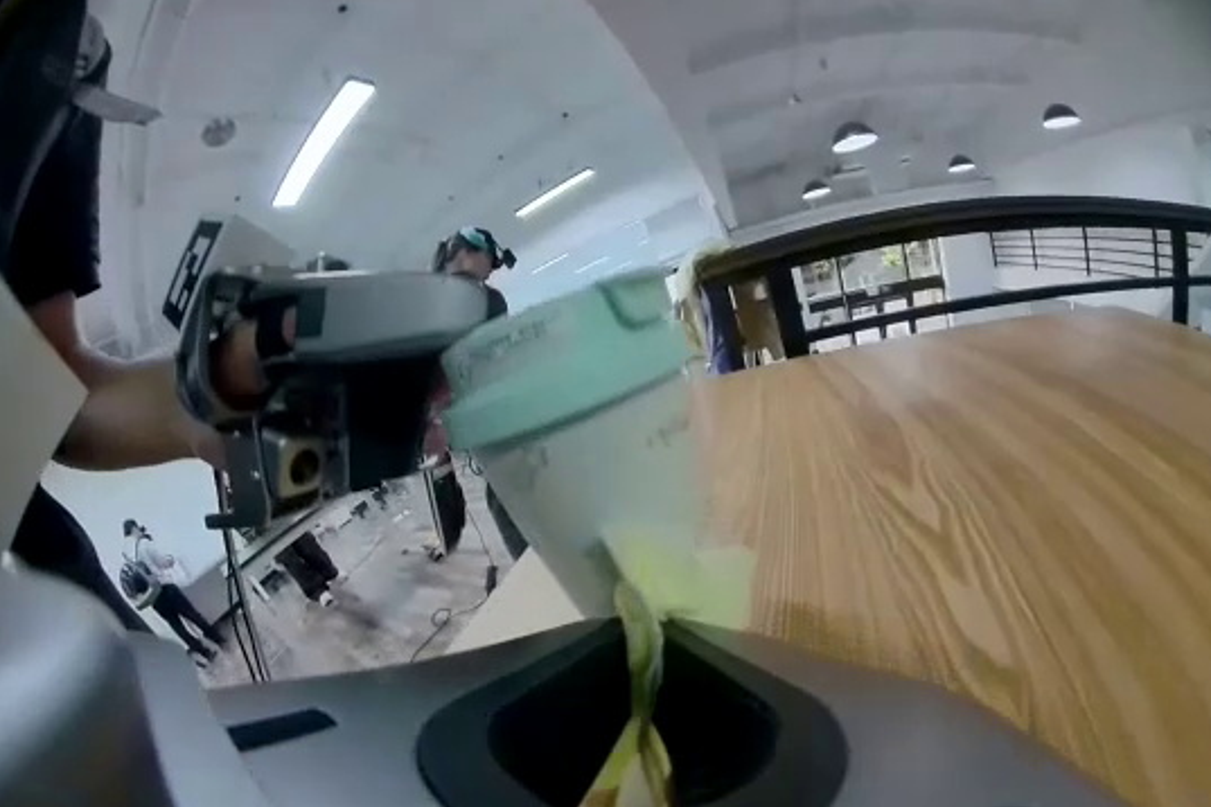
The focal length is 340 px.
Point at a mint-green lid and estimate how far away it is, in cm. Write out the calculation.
Location: (533, 370)
Endpoints: (538, 306), (578, 416)
Size in pixels = √((578 - 538)² + (416 - 306)²) = 117 px
True size ≈ 3.1 cm
Depth = focal length × true size / size in pixels = 340 × 3.1 / 117 = 9.0 cm
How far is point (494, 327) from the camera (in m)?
0.078
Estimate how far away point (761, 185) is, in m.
4.770
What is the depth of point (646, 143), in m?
3.553
